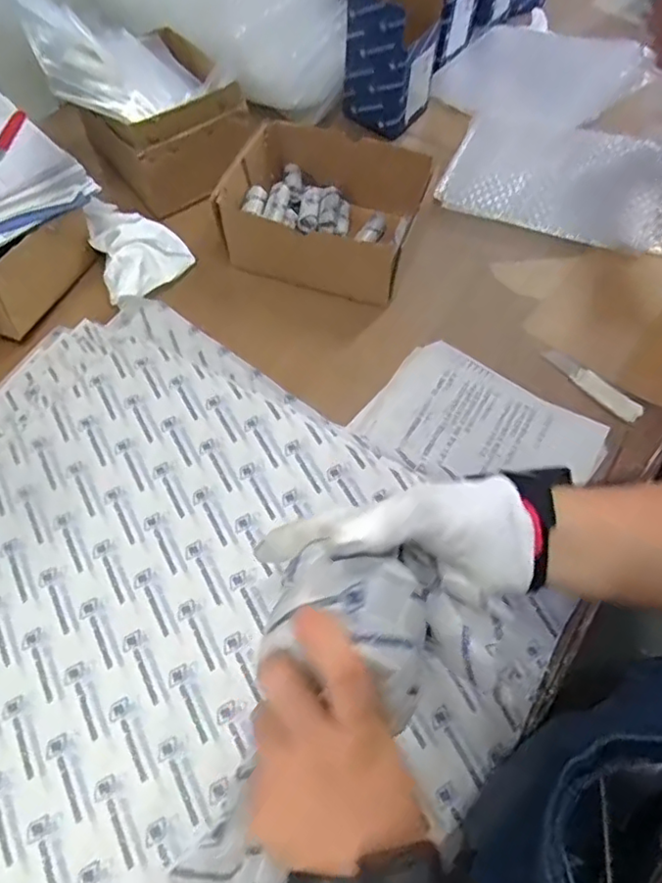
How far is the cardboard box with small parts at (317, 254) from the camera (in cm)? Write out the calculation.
Opposite edges: (219, 181), (407, 234)
Physical size parallel to the image plane ≈ 22.1 cm
Size in pixels = √((407 − 219)² + (234 − 181)²) = 195 px
Focal length ≈ 610 px
Depth = focal length × physical size ÷ size in pixels = 610 × 22.1 ÷ 195 = 69.1 cm
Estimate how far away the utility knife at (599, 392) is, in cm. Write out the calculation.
Opposite edges: (543, 352), (639, 418)
Physical size parallel to the image plane ≈ 11.7 cm
Size in pixels = √((639 − 543)² + (418 − 352)²) = 116 px
Depth = focal length × physical size ÷ size in pixels = 610 × 11.7 ÷ 116 = 61.5 cm
